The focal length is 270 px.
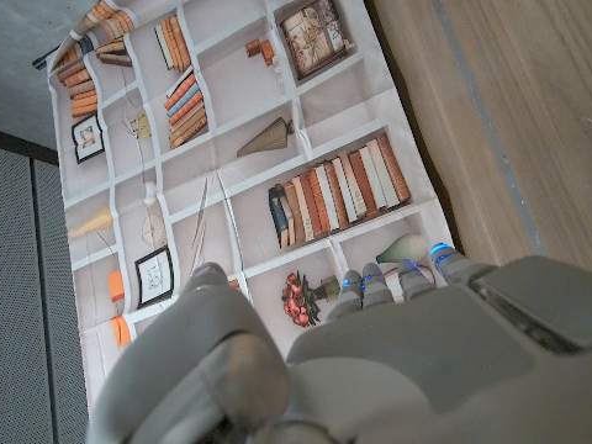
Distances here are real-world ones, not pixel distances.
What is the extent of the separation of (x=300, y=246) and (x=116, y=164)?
20.92 inches

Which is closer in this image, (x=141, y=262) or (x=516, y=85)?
(x=516, y=85)

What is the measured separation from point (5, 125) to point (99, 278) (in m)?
1.09

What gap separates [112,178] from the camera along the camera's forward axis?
0.71 m

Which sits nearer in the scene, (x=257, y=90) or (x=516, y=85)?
(x=516, y=85)

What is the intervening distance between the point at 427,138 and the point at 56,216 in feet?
5.22

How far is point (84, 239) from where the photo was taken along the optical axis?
704 mm

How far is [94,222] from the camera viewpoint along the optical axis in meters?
0.70

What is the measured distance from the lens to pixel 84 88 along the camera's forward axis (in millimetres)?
789

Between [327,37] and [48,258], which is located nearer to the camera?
[327,37]

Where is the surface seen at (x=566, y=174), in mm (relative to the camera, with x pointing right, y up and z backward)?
(185, 29, -181)

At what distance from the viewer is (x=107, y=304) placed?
65.1cm

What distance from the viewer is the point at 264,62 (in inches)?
24.99

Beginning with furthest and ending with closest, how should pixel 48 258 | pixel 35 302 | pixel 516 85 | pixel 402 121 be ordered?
pixel 48 258
pixel 35 302
pixel 402 121
pixel 516 85

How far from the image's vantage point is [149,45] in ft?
2.41

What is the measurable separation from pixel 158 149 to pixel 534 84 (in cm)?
70.9

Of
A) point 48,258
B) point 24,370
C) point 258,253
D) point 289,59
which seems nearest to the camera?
point 258,253

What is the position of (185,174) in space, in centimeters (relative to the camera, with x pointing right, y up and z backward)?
(-25.2, 9.9, -64.3)

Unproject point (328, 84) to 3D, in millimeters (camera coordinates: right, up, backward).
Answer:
(69, 259, -574)

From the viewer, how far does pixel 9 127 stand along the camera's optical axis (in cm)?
125.9

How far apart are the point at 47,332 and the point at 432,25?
154.1 centimetres

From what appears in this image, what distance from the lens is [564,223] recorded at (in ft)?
0.64

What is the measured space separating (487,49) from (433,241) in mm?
276
